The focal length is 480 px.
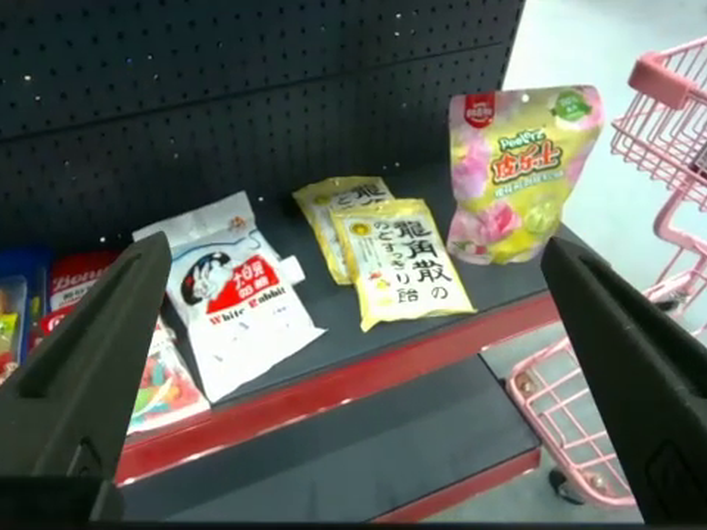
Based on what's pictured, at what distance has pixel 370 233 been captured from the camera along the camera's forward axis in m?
0.596

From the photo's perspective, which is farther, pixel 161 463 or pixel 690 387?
pixel 161 463

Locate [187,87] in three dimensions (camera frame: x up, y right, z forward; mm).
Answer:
(197, -185, 528)

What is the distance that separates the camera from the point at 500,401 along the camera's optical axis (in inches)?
35.98

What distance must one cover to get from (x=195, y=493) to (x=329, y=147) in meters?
0.583

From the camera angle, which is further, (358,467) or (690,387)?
(358,467)

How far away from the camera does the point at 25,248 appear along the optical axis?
55.8cm

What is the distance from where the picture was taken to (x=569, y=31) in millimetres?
2688

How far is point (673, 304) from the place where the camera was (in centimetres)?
107.3

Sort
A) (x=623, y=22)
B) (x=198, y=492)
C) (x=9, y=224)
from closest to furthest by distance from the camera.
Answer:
(x=9, y=224)
(x=198, y=492)
(x=623, y=22)

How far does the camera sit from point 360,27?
0.571m

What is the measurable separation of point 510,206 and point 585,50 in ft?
7.975

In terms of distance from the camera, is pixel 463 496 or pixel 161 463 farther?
pixel 463 496

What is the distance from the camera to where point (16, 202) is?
0.523 meters

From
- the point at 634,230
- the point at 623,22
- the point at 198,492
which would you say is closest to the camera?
the point at 198,492

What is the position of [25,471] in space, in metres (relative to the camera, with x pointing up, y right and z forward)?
(-0.028, -0.045, 0.063)

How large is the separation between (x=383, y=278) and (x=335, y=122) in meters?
0.232

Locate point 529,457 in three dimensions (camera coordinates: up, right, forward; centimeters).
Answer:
(-34.0, 31.0, 86.4)

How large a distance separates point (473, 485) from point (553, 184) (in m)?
0.546

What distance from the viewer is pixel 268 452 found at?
0.812 metres

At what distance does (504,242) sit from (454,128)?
0.499 ft

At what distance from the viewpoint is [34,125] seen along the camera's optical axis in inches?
18.99

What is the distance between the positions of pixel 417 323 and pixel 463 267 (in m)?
0.110
